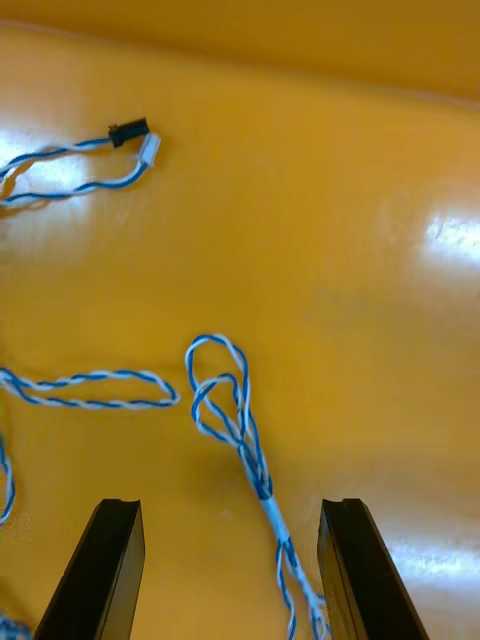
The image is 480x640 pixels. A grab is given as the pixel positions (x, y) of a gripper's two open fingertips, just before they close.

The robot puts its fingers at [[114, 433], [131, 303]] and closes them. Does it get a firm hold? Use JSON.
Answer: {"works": true}

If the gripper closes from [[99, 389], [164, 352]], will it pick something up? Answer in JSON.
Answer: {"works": false, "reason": "slips"}

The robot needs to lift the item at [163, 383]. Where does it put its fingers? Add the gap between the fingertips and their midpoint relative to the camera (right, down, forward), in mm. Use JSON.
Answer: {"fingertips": [[120, 411], [124, 327]], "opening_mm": 28, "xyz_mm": [-35, 16, 125]}

